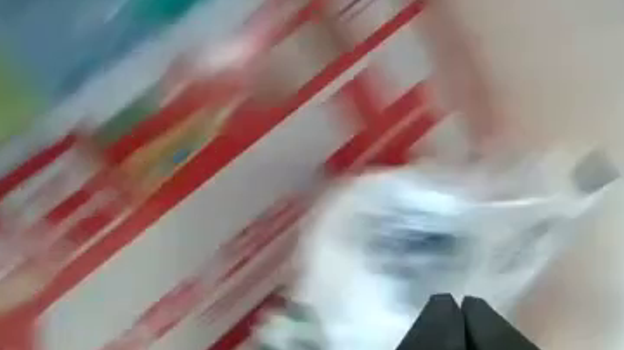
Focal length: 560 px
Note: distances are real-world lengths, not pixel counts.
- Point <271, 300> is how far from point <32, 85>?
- About 10.1 centimeters
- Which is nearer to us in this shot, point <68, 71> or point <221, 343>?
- Point <68, 71>
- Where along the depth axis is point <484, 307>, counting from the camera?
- About 9.7 centimeters
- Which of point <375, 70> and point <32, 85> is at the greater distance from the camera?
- Point <375, 70>
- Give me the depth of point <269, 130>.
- About 19.6 centimeters
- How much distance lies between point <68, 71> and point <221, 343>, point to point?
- About 10.1 centimeters
